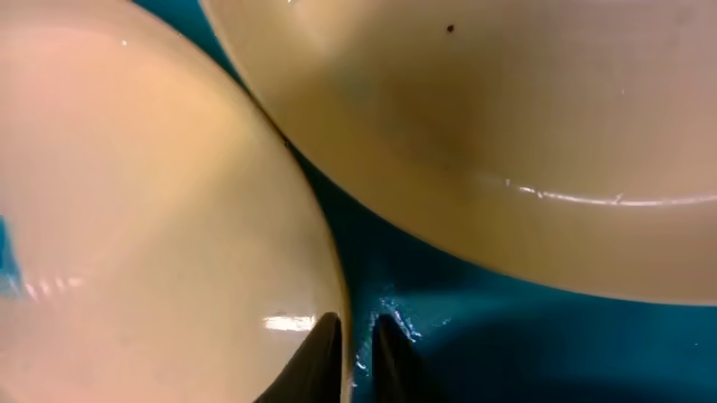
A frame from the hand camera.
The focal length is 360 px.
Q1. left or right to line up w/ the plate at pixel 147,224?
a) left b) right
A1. a) left

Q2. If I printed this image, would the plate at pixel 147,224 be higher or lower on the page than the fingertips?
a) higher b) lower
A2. a) higher

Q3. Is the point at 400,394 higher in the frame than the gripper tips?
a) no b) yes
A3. a) no

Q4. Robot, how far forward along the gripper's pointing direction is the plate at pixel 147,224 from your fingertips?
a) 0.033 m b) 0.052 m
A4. a) 0.033 m

